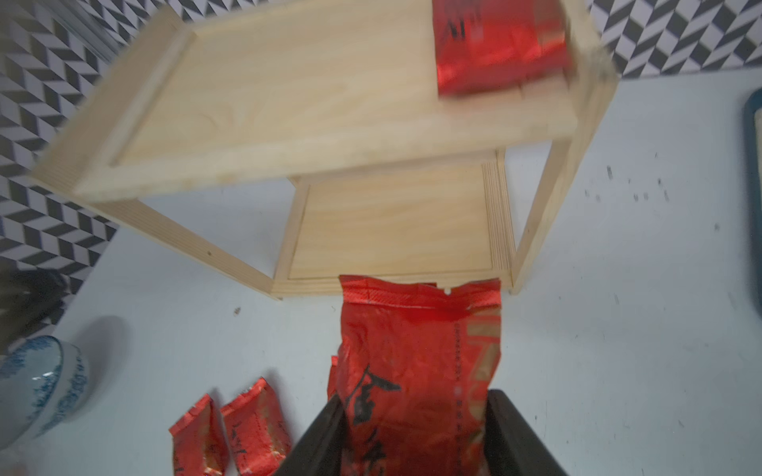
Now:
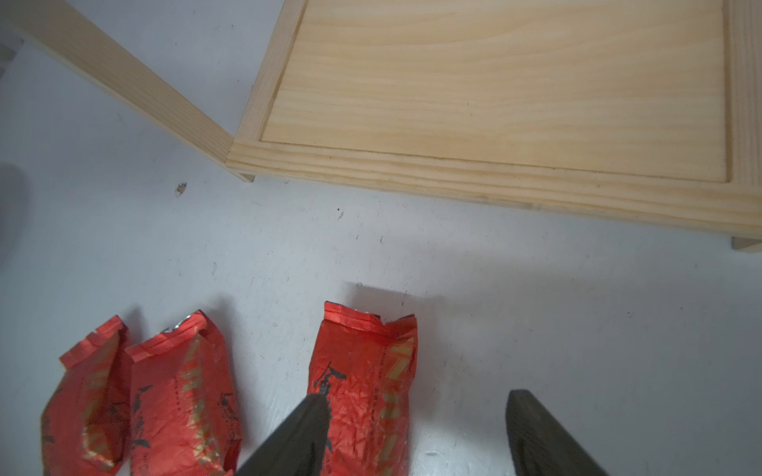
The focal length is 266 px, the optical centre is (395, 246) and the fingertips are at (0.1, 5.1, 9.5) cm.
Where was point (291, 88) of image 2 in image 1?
[302, 249]
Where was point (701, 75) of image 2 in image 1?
[478, 224]
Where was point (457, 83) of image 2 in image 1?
[383, 237]
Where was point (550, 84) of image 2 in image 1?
[421, 233]
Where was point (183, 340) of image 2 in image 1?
[254, 395]
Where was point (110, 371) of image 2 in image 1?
[210, 424]
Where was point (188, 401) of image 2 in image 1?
[264, 423]
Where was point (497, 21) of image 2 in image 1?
[397, 205]
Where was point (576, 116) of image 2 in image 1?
[434, 247]
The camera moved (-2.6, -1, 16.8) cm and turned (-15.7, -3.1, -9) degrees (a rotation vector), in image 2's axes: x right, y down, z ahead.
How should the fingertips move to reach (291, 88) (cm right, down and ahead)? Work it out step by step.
Match in image 1: (302, 249)
Lens distortion: small, but non-square pixels can throw off triangulation
Depth ≈ 19.1 cm
Right of the camera ≈ -7.5 cm
Down from the camera ≈ -10.7 cm
Offset = (right, down, depth) - fingertips = (-7.5, -10.7, 19.1) - (0.1, 5.1, 9.5) = (-7.6, -15.8, 9.6) cm
Between the fingers? no
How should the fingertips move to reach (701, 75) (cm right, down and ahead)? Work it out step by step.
Match in image 1: (478, 224)
Lens distortion: small
Without the rotation = (478, 224) rotated by (15.7, 3.1, 9) degrees = (508, 162)
Disparity in x = 508 - 701 = -193 px
Pixels from centre = 508 - 395 = 113 px
Depth = (focal length · move right - pixels from centre · move ahead) / disparity = (266 · (-2.6) - 113 · 16.8) / (-193) = (-691.6 - 1898.4) / (-193) = -2590 / (-193) = 13.4 cm
Right of the camera ≈ 15.4 cm
Down from the camera ≈ -8.2 cm
Offset = (right, down, depth) - fingertips = (15.4, -8.2, 13.4) - (0.1, 5.1, 9.5) = (15.3, -13.3, 3.9) cm
Between the fingers? no
